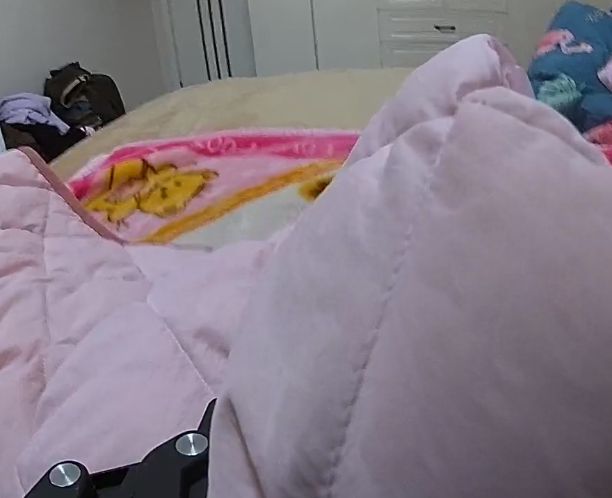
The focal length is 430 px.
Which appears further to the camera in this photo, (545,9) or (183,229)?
(545,9)

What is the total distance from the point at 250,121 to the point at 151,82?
260.7 centimetres

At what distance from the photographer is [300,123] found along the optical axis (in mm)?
960

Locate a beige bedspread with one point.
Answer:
[266, 102]

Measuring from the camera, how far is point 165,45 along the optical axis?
3.134 m

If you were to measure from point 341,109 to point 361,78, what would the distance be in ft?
1.399

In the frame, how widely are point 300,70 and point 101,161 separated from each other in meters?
2.029

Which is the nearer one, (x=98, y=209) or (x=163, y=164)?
(x=98, y=209)

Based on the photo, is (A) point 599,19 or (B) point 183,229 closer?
(B) point 183,229

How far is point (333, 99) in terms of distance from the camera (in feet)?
3.794

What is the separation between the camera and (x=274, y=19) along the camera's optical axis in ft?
7.892

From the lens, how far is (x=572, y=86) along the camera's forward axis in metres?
0.687

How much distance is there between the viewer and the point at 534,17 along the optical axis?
6.787 feet

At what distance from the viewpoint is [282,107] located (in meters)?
1.118

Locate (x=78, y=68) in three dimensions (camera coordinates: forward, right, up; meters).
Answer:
(2.055, -1.328, 1.038)

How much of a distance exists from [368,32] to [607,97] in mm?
1988

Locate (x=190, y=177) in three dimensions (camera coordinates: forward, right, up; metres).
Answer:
(0.680, -0.190, 0.118)

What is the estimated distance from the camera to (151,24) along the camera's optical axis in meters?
2.996
